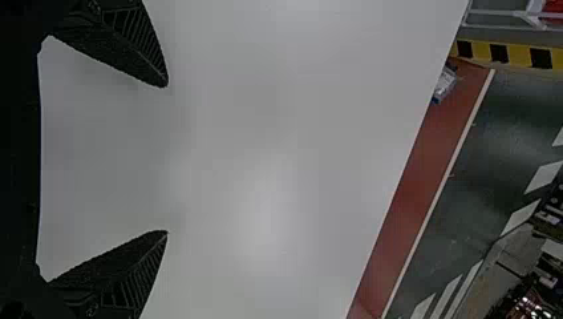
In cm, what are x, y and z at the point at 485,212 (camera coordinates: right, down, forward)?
(299.0, 78.8, 418.4)

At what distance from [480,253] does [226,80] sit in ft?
20.71

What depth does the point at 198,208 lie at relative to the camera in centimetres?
31.6

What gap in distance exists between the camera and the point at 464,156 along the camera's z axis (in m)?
2.77

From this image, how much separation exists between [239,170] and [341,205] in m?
0.16

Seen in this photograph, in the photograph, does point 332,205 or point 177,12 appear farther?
point 332,205

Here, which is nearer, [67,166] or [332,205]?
[67,166]

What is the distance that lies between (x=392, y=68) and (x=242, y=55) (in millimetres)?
182

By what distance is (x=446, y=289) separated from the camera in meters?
4.74

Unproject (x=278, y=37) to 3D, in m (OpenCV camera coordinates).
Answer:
(-0.003, -0.114, 0.271)

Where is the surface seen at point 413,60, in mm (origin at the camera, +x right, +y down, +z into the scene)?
(162, -120, 351)

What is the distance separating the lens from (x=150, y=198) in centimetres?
29.0

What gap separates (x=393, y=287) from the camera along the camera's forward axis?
3.13 metres

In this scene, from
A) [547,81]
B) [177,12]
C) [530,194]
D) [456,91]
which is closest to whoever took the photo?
[177,12]

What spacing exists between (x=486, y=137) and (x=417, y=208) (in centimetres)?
114.9

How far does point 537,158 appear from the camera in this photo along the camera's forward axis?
15.485 ft

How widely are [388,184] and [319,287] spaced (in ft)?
0.65

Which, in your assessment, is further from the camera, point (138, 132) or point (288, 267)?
point (288, 267)

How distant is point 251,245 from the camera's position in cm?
36.5

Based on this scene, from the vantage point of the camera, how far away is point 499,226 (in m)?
5.23

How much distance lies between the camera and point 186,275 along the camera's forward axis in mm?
348

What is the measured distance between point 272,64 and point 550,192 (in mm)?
9373

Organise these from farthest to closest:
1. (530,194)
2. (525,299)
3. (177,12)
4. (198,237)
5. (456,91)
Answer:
1. (525,299)
2. (530,194)
3. (456,91)
4. (198,237)
5. (177,12)
